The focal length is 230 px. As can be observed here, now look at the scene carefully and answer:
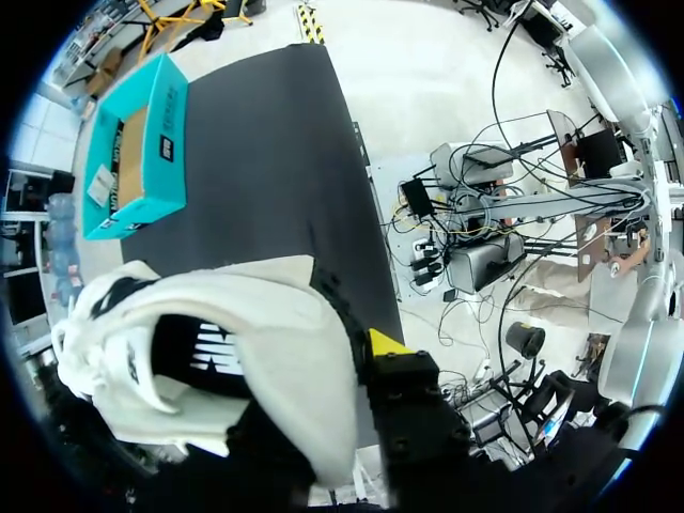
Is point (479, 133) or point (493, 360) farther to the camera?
point (493, 360)

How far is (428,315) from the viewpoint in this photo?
1312mm

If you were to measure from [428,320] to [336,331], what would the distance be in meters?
1.39

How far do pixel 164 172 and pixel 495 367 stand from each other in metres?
2.29

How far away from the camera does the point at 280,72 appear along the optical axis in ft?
1.37

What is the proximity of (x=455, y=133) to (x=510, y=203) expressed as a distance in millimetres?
752

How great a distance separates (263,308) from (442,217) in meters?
1.20

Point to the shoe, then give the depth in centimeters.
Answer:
[268,354], 6.8 centimeters

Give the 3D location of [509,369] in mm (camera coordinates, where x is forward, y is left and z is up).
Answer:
(1416, -1453, -1055)

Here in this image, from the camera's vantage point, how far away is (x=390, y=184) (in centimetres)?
115.8

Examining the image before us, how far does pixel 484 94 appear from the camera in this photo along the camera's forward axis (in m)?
1.27

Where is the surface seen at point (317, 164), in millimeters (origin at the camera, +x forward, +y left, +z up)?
(445, 61, 183)

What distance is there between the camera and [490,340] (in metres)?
1.40

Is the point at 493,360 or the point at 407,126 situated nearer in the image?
the point at 407,126

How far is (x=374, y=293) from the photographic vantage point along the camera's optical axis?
18.74 inches

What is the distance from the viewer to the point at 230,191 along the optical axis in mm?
428

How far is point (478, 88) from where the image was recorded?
1.26 metres

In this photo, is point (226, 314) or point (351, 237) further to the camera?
point (351, 237)
